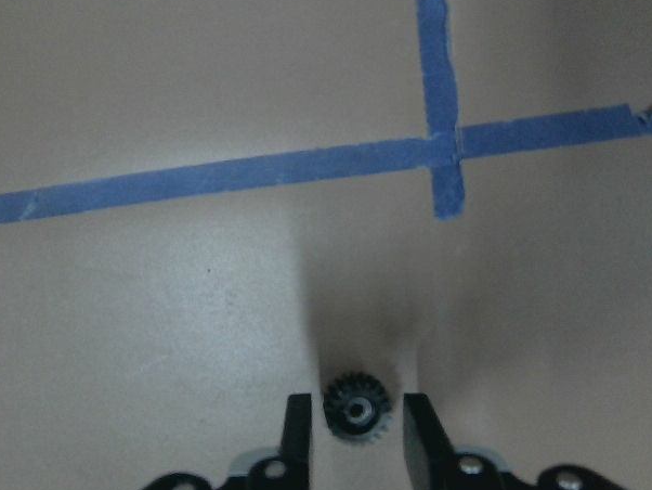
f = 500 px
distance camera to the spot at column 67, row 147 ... 16.6 cm
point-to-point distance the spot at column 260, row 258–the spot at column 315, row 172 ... 3.4 cm
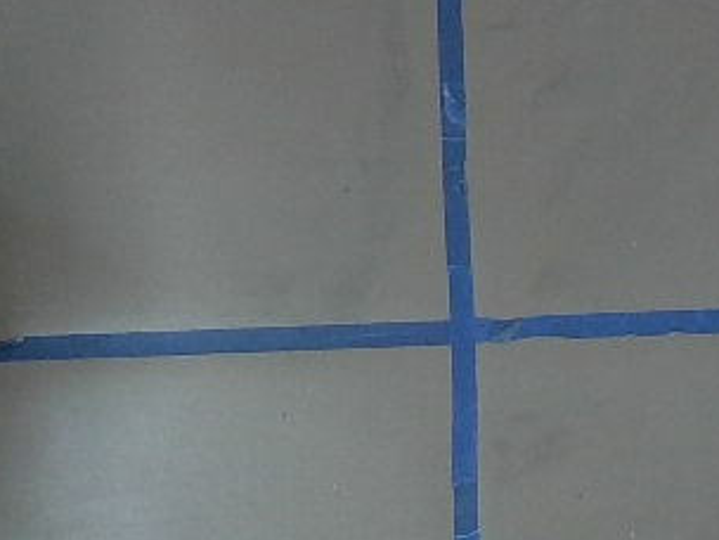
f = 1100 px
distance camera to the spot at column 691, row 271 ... 43.7 cm
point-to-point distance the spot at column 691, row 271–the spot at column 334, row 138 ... 15.3 cm
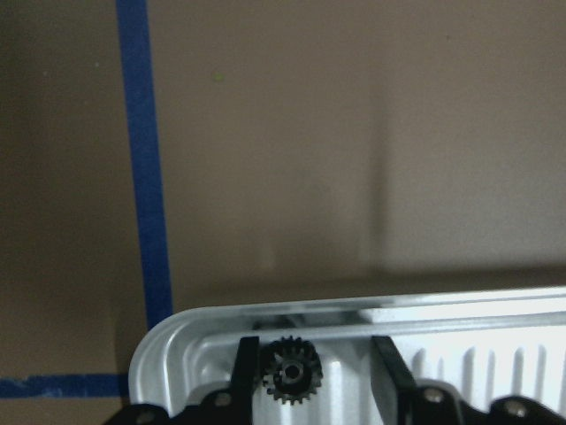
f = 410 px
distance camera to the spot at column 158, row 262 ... 15.0 cm
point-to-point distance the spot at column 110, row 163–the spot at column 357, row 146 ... 8.6 cm
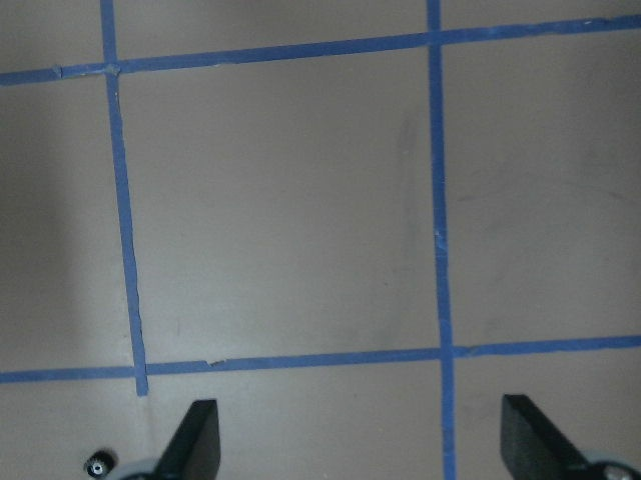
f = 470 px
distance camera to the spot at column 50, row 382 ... 38.0 cm
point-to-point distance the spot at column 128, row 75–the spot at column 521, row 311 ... 34.8 cm
